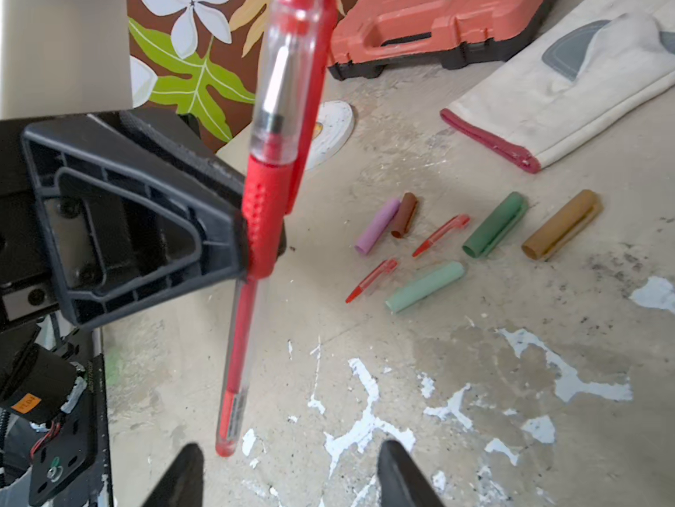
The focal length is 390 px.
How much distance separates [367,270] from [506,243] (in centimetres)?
10.6

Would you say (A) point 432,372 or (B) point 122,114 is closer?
(B) point 122,114

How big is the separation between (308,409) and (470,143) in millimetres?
265

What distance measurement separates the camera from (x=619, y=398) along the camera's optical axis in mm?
225

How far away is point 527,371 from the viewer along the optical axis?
0.817ft

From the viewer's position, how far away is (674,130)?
306 millimetres

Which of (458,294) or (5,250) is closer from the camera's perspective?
(5,250)

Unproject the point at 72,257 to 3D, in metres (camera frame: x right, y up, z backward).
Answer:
(-0.086, -0.001, -0.117)

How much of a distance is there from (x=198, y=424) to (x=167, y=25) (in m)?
0.520

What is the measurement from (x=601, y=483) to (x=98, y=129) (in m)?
0.257

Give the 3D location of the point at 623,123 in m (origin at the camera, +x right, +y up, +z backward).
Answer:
(0.212, 0.092, -0.327)

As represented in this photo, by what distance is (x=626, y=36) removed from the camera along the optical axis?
1.164 feet

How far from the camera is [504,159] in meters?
0.354

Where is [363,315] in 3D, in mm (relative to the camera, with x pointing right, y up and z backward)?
(18, -45, -319)

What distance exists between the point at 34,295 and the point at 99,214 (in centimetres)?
4.2

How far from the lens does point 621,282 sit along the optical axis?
258 mm

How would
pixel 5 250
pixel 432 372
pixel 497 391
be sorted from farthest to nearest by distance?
pixel 432 372, pixel 497 391, pixel 5 250

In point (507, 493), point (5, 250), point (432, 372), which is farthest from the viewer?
point (432, 372)

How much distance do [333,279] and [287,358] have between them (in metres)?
0.076

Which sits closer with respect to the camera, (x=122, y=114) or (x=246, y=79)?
(x=122, y=114)

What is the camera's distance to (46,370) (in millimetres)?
365

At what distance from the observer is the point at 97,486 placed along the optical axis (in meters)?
0.323

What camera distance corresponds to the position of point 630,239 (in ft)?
0.894
